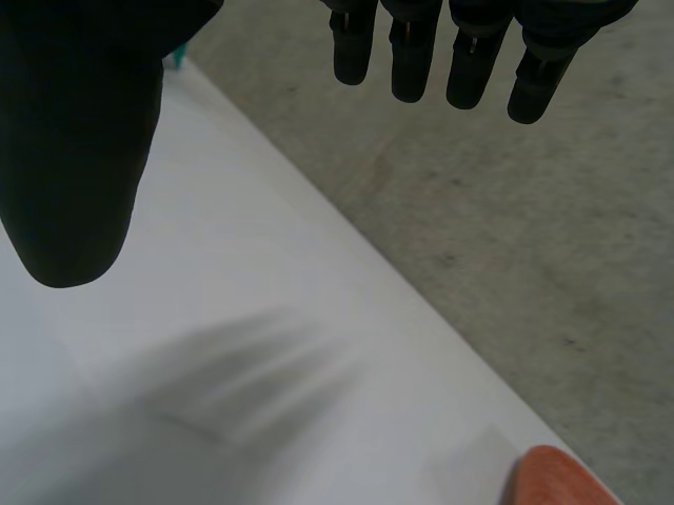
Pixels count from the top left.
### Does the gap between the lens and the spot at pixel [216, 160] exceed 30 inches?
no

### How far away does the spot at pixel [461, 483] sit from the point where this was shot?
12.7 inches

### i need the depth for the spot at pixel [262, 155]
26.6 inches

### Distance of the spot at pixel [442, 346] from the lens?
21.6 inches

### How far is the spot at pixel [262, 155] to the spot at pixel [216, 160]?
6.9 inches

